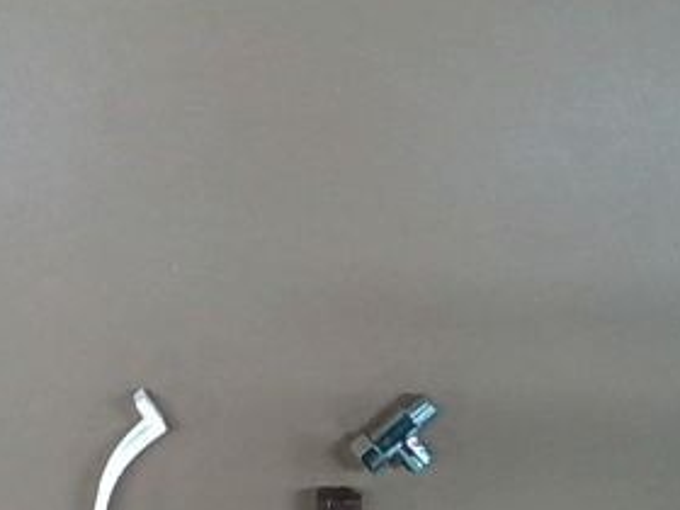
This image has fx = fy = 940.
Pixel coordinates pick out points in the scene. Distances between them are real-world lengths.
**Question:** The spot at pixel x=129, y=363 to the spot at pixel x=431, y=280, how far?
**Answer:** 8.0 in

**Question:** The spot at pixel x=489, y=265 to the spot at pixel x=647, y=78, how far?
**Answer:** 6.3 in

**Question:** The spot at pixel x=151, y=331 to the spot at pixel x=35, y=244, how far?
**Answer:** 3.7 in

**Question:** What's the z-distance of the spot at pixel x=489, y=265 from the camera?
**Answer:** 25.2 in

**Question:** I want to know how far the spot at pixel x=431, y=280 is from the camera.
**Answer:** 24.9 in

